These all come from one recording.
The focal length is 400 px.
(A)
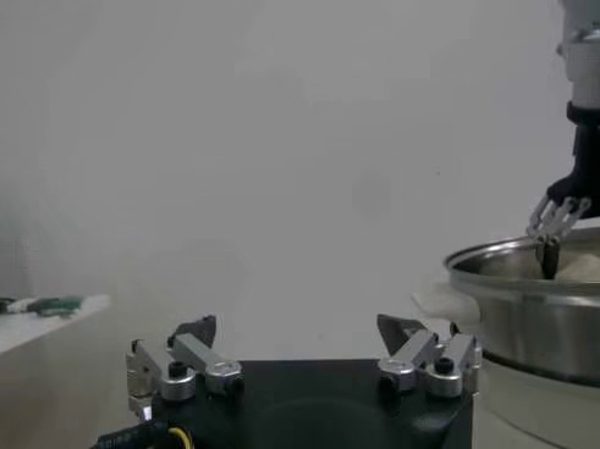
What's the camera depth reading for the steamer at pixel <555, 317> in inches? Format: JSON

{"estimate_in": 11.4}

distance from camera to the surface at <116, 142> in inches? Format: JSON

{"estimate_in": 28.8}

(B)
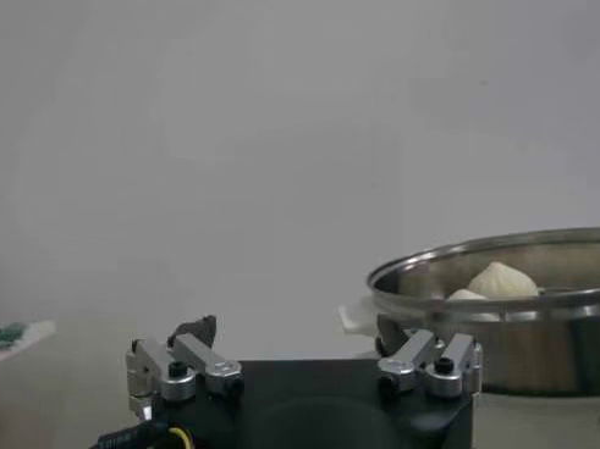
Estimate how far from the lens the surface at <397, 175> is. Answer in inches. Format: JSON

{"estimate_in": 28.4}

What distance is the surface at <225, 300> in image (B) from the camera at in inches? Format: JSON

{"estimate_in": 28.7}

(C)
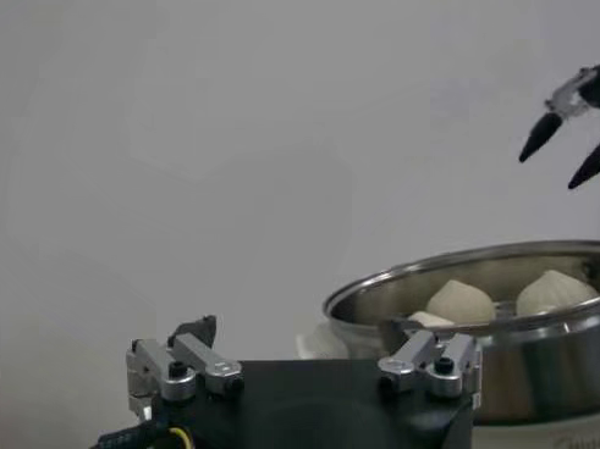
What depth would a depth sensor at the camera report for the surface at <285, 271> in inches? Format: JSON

{"estimate_in": 27.8}

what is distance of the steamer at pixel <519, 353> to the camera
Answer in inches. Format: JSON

{"estimate_in": 10.7}

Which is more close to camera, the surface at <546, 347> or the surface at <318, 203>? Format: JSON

{"estimate": "surface at <546, 347>"}

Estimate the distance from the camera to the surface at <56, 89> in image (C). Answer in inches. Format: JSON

{"estimate_in": 26.3}

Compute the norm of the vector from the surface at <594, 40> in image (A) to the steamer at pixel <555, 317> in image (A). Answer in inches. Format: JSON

{"estimate_in": 8.9}

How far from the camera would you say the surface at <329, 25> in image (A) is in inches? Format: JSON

{"estimate_in": 27.3}

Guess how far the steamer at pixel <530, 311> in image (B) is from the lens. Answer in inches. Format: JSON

{"estimate_in": 11.3}

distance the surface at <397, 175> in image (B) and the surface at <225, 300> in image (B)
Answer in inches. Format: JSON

{"estimate_in": 15.1}

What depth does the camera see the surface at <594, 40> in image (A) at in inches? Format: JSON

{"estimate_in": 13.3}

